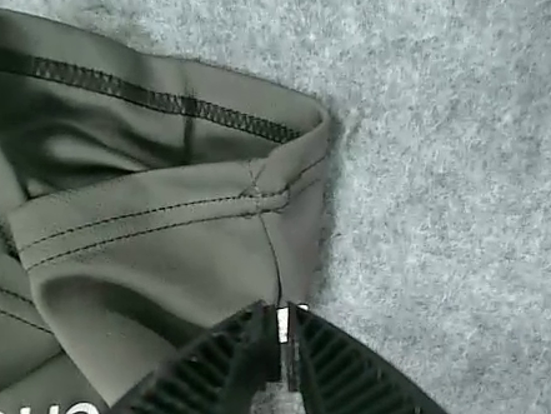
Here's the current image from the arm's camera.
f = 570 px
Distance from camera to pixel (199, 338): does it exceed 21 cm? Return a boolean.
false
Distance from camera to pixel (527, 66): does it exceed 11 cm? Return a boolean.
true
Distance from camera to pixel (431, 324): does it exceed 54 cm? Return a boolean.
false
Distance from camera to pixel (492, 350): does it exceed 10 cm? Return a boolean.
true
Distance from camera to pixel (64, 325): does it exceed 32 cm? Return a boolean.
false
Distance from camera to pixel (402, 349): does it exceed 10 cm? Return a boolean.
true
